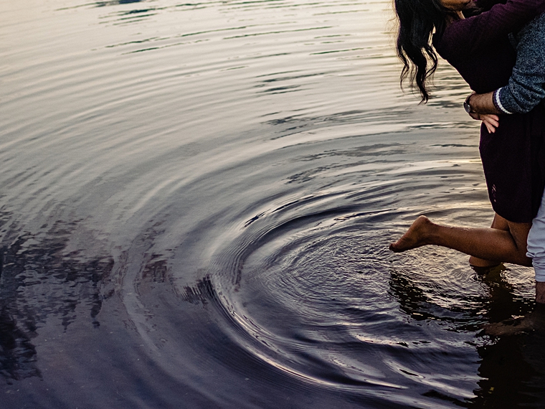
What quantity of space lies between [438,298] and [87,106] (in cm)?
441

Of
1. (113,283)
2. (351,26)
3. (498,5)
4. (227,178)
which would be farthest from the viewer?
(351,26)

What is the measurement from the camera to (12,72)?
969 cm

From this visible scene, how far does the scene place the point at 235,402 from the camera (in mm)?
4495

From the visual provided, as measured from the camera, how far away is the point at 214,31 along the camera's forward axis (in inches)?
427

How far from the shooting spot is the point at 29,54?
404 inches

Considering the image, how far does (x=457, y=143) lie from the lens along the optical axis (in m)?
7.37

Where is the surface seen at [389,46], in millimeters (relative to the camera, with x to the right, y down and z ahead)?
(1250, -1679, 9967)

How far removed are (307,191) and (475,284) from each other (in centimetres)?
163

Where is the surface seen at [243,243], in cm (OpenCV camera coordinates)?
(-17, 25, 603)

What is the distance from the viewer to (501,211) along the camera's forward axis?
501 cm

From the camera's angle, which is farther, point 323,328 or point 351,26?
point 351,26

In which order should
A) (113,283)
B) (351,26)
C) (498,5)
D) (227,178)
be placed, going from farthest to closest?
(351,26) > (227,178) > (113,283) > (498,5)

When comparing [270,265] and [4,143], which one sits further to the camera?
[4,143]

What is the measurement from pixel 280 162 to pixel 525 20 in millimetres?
3109

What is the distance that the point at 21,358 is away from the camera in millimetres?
5004

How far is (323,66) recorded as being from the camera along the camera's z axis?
9.41 metres

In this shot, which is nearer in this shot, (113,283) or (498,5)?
(498,5)

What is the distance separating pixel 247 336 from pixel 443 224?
1.32 metres

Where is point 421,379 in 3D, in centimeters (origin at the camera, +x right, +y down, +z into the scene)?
(73, 86, 459)

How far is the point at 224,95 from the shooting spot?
28.7ft

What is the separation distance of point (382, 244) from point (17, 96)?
4.45m

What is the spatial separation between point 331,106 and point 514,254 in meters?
3.42
